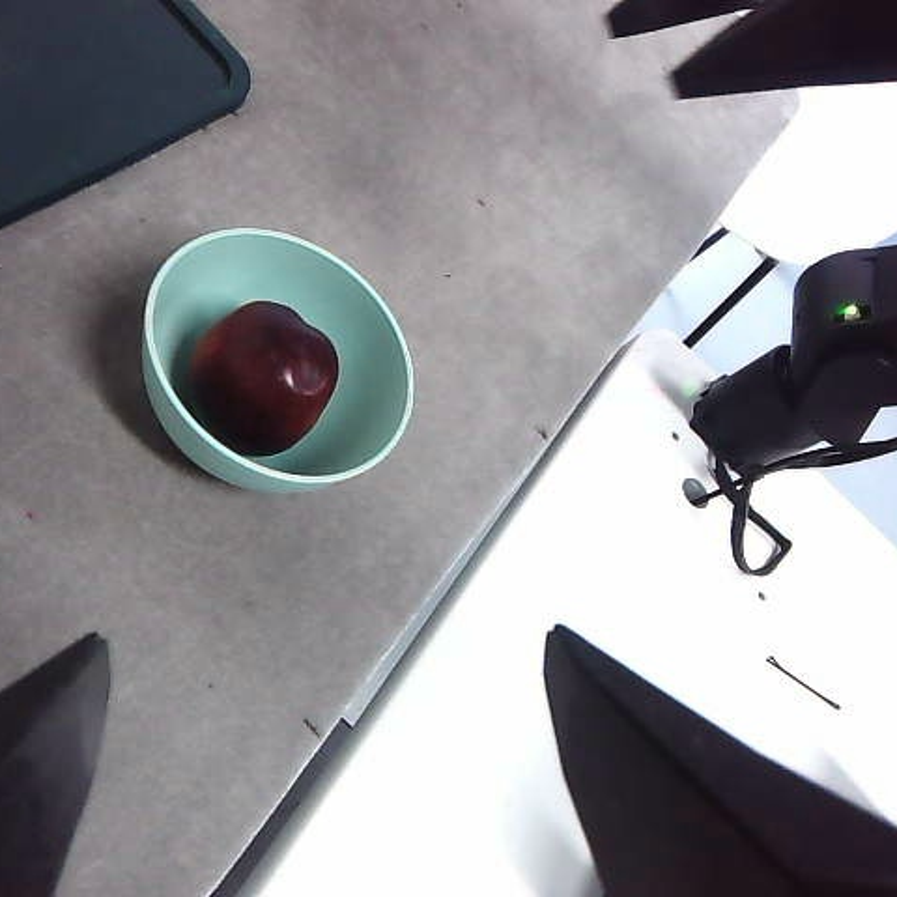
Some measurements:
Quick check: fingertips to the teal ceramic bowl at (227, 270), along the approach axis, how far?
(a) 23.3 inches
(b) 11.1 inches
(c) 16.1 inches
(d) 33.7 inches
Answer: b
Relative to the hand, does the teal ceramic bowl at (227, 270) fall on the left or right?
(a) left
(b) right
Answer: a
